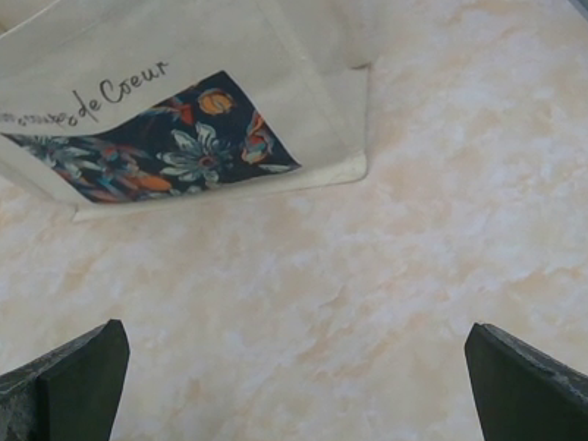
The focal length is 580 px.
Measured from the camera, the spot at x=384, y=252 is 46 centimeters away.
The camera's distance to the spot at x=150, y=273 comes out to 55 centimeters.
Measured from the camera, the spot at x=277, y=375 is 44 centimeters away.
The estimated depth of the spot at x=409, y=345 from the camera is 41 centimeters.
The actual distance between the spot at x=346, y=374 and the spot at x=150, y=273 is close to 23 centimeters.
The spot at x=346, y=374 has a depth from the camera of 42 centimeters.
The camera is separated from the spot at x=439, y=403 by 38 centimeters.
